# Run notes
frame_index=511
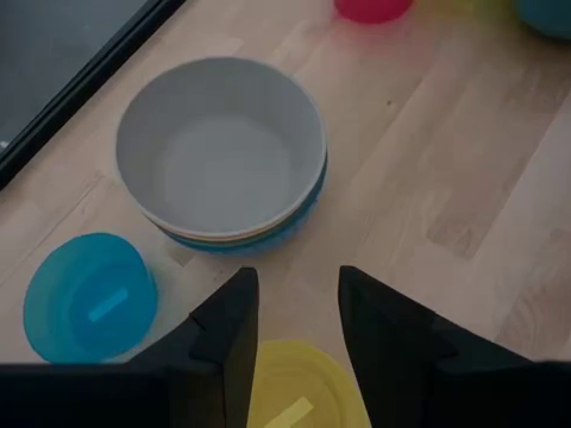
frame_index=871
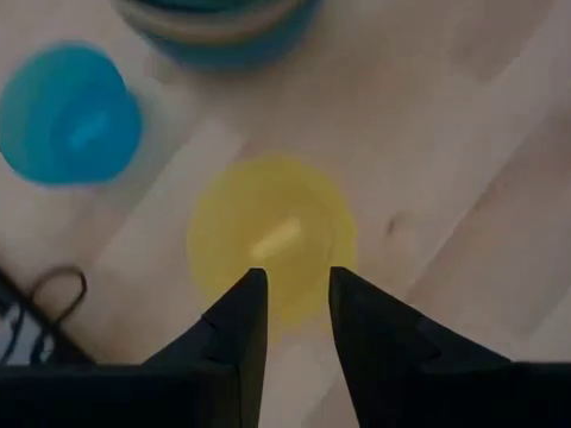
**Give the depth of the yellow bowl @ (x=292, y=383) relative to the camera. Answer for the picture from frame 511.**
321 mm

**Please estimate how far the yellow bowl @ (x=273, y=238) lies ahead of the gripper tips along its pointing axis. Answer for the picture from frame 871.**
190 mm

